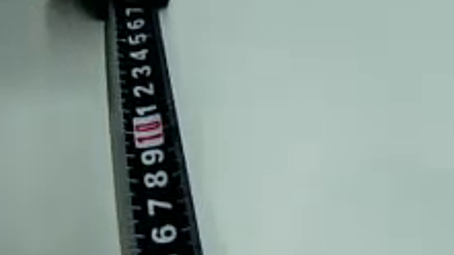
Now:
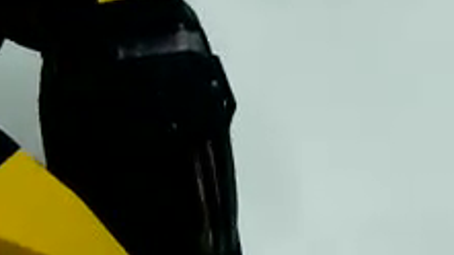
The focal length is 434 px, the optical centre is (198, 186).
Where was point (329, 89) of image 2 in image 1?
out of view
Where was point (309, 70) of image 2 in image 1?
out of view
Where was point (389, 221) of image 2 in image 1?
out of view
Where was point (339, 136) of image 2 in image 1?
out of view
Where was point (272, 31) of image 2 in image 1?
out of view
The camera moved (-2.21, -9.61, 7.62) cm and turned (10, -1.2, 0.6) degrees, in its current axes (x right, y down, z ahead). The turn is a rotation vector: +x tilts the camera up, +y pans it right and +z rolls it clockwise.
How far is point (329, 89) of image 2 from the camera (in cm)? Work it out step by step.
Match in image 1: out of view, so can't triangulate
Depth by eye ≈ 20.3 cm
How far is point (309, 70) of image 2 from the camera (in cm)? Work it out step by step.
Match in image 1: out of view, so can't triangulate
Depth by eye ≈ 21.2 cm
